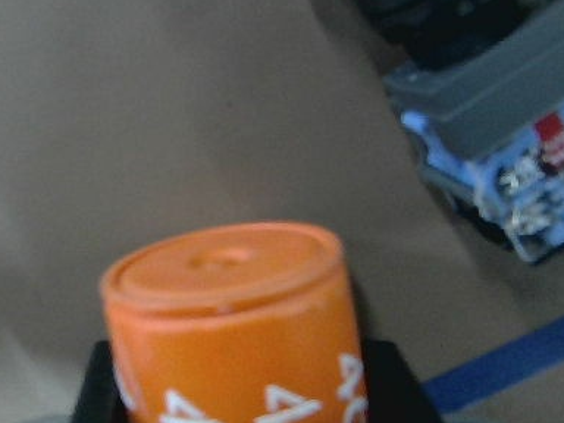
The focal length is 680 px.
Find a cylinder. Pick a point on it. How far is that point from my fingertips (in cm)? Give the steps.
Where the fingertips would meet: at (250, 370), depth ≈ 16.0 cm
Cylinder: at (231, 320), depth ≈ 11.2 cm
Ahead = object depth - fingertip depth = 11.2 - 16.0 = -4.8 cm
Right of the fingertips ≈ -0.7 cm
Down from the fingertips ≈ -2.6 cm
Total distance = sqrt(ahead^2 + right^2 + down^2) = sqrt((-4.8)^2 + (-0.7)^2 + (-2.6)^2) = 5.5 cm
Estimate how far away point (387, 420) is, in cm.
13.0
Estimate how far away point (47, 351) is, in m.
0.15
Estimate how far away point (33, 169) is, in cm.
14.9
